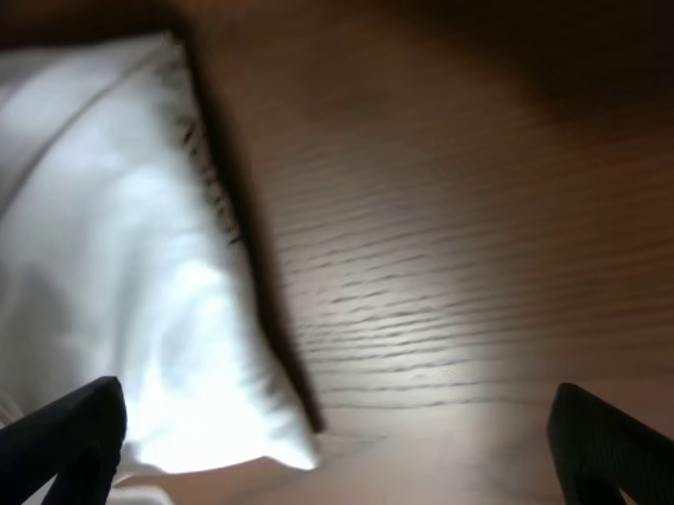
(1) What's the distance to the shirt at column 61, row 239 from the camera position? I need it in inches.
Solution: 7.1 inches.
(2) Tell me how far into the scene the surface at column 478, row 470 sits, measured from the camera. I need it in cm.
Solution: The depth is 20.6 centimeters.
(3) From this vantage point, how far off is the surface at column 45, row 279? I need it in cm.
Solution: It's 18.8 centimeters away.
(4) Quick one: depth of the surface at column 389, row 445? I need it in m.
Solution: That's 0.209 meters.
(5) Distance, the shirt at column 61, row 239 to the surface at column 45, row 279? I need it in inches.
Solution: Close to 0.9 inches.
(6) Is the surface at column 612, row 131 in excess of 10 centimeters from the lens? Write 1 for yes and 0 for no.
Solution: 1
